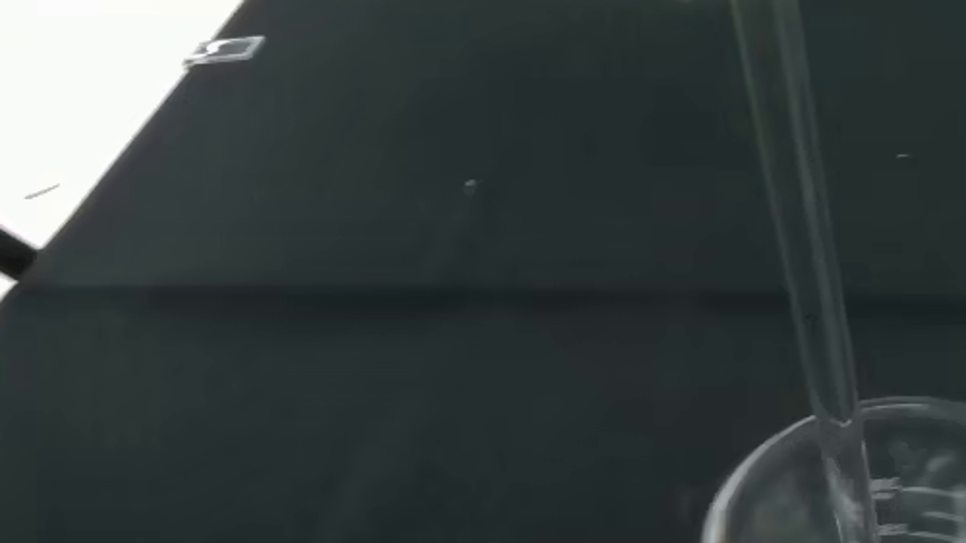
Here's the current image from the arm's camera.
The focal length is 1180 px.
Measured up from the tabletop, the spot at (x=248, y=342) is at 0.0 inches.
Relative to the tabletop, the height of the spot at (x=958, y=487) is 3.1 inches.
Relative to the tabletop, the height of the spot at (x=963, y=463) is 3.4 inches.
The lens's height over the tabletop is 11.3 inches.
